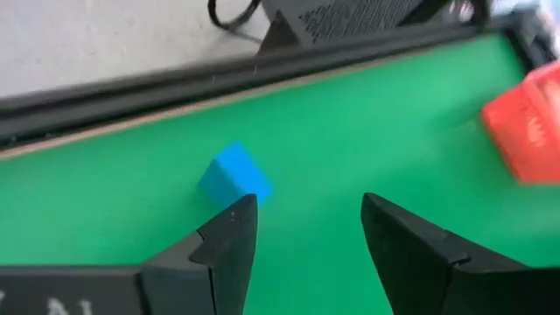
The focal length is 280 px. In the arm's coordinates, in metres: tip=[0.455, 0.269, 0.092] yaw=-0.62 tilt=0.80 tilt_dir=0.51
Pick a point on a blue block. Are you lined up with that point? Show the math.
Blue block: at (232, 179)
Spot straight below the gripper: (248, 231)
Gap right in the picture ≈ -0.023 m
Gap up in the picture ≈ 0.020 m
Picture right, in the arm's axes = (cos(yaw), sin(yaw)) = (cos(-0.62), sin(-0.62)) = (0.814, -0.581)
Picture up, in the arm's axes = (-sin(yaw), cos(yaw)) = (0.581, 0.814)
Move = gap right × picture right + gap up × picture up = -0.023 × (0.814, -0.581) + 0.020 × (0.581, 0.814) = (-0.007, 0.030) m
Target = tip + move = (0.455, 0.269) + (-0.007, 0.030) = (0.448, 0.299) m
Length of the move = √((-0.007)² + 0.030²) = 0.031 m
Lined up (within 0.02 m)? 0.031 ≥ 0.02, so no
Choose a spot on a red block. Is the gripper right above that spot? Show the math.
Red block: at (521, 115)
Spot straight below the gripper: (248, 231)
Gap right in the picture ≈ 0.268 m
Gap up in the picture ≈ 0.122 m
Picture right, in the arm's axes = (cos(yaw), sin(yaw)) = (cos(-0.62), sin(-0.62)) = (0.814, -0.581)
Picture up, in the arm's axes = (-sin(yaw), cos(yaw)) = (0.581, 0.814)
Move = gap right × picture right + gap up × picture up = 0.268 × (0.814, -0.581) + 0.122 × (0.581, 0.814) = (0.289, -0.056) m
Target = tip + move = (0.455, 0.269) + (0.289, -0.056) = (0.744, 0.213) m
Length of the move = √(0.289² + (-0.056)²) = 0.294 m
Lined up (within 0.02 m)? 0.294 ≥ 0.02, so no
